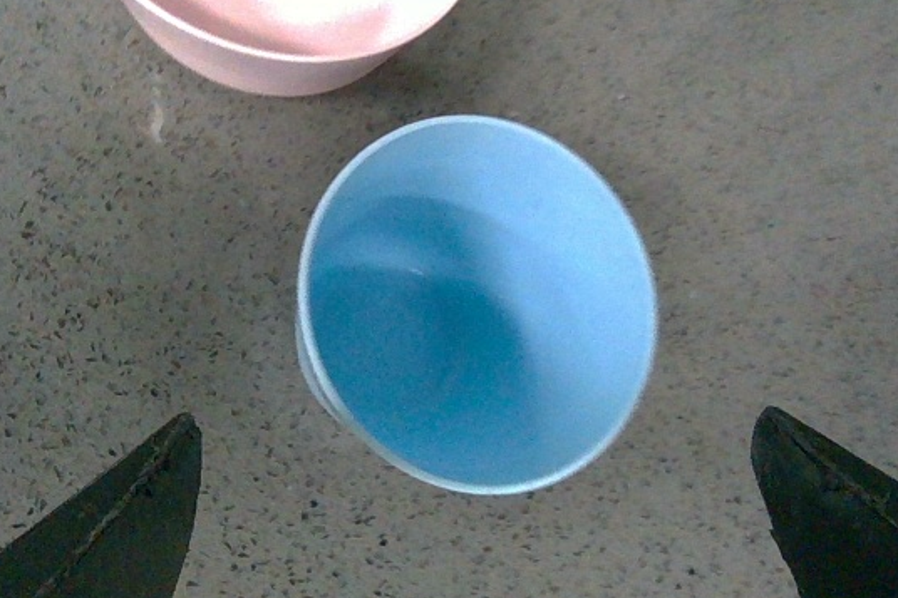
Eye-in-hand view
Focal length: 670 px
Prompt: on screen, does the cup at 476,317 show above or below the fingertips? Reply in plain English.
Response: In the picture, the cup at 476,317 is above the fingertips.

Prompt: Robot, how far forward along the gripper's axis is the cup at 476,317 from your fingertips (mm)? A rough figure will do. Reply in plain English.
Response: 96 millimetres in the pointing direction.

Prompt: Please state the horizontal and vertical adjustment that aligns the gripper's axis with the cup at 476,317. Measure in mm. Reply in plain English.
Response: Shift 9 millimetres to the right and 43 millimetres down.

